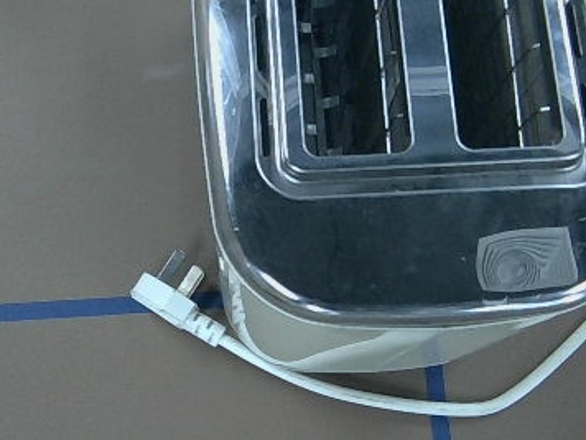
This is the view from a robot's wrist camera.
How far is the spot at pixel [374, 427] from me, looking through this camera?
[a] 4.0 inches
[b] 33.3 inches
[c] 16.4 inches
[d] 8.1 inches
c

What's the distance from my viewpoint to the spot at pixel [328, 175]?
[a] 20.3 inches
[b] 10.4 inches
b

What distance is the spot at pixel [372, 361] from the camera at?
[a] 25.9 inches
[b] 14.9 inches
[c] 44.9 inches
[d] 8.6 inches
b

